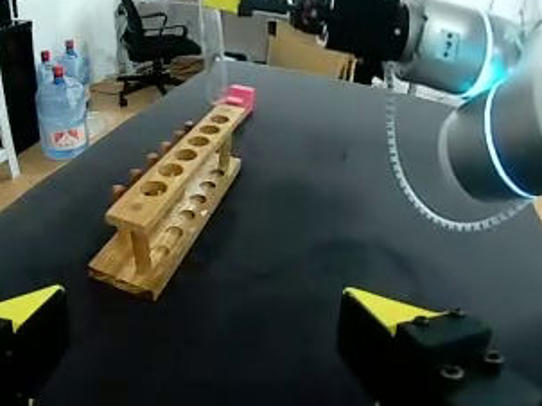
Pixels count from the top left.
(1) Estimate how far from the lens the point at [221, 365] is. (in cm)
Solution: about 26.5 cm
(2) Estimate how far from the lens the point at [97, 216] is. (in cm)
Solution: about 37.5 cm
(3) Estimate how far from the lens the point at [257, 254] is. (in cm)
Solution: about 37.1 cm
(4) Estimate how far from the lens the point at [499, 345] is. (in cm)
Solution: about 30.1 cm
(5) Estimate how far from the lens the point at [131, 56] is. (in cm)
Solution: about 211.8 cm
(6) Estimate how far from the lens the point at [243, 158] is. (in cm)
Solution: about 51.9 cm
